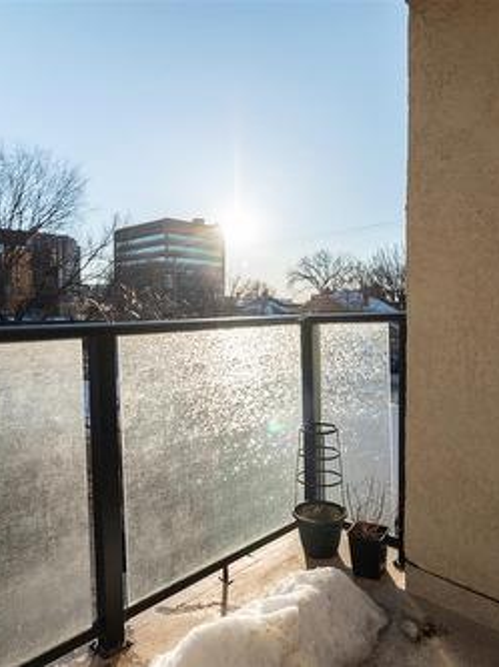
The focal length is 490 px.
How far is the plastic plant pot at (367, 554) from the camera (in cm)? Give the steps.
Edges: (367, 521), (367, 579)
True size ≈ 26.8 cm
Apparent size = 579 − 521 = 58 px
Depth = focal length × true size ÷ apparent size = 490 × 26.8 ÷ 58 = 226.4 cm
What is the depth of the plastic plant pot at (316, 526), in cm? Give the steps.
Edges: (319, 499), (319, 560)
True size ≈ 29.9 cm
Apparent size = 560 − 499 = 61 px
Depth = focal length × true size ÷ apparent size = 490 × 29.9 ÷ 61 = 240.2 cm
